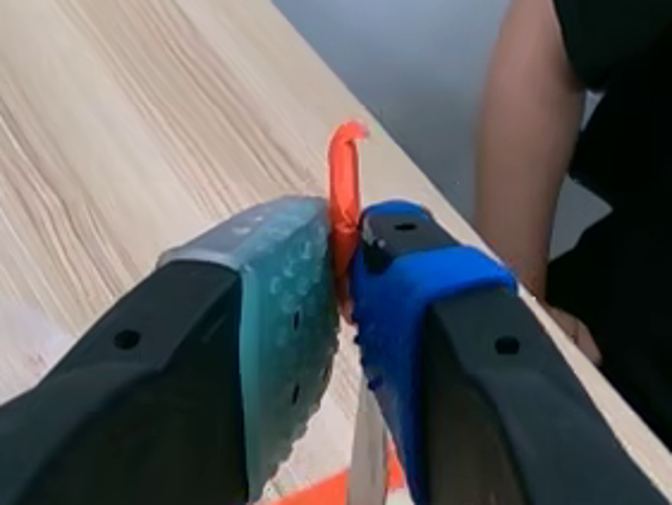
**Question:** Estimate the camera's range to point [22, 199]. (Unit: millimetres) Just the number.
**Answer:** 499

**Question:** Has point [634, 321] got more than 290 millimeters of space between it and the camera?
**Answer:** yes

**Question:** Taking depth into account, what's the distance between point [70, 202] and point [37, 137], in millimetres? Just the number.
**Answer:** 51

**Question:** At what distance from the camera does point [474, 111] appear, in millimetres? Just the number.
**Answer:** 963

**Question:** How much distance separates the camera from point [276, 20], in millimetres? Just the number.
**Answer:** 671

